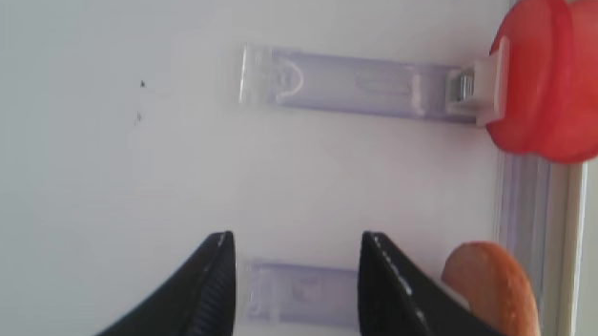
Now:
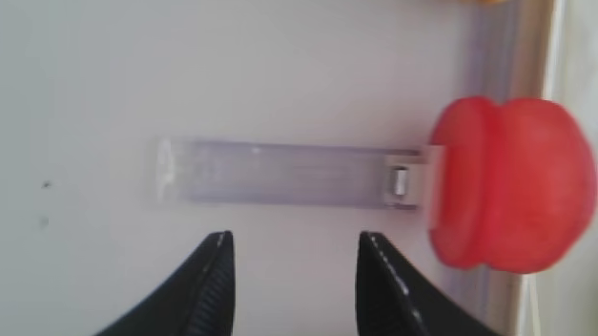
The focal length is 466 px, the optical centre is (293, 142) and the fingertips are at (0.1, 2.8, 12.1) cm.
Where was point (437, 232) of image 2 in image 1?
[501, 124]
